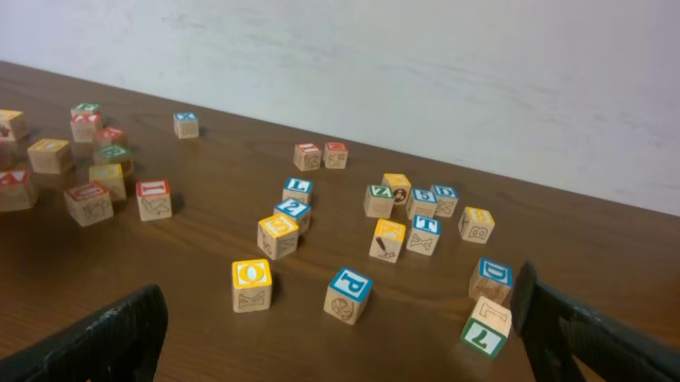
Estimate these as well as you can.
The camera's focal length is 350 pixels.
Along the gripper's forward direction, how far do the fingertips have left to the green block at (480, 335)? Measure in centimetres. Around 14 cm
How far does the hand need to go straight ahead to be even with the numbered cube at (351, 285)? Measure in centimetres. Around 15 cm
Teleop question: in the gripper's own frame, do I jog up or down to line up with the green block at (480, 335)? Down
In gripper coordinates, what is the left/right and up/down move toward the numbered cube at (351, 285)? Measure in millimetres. Right 11 mm, down 118 mm
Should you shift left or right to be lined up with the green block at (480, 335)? Right
